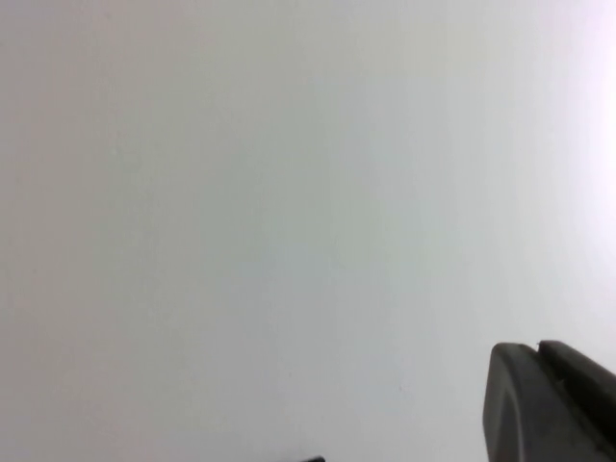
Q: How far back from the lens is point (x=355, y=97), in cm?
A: ~50.5 cm
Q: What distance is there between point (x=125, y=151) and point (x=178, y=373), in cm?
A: ~18.3 cm
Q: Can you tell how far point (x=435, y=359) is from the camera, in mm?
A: ~615 mm
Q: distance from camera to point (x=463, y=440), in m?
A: ~0.654 m
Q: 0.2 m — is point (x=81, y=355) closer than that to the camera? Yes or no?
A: no
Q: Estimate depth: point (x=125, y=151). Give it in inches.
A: ~16.6 in
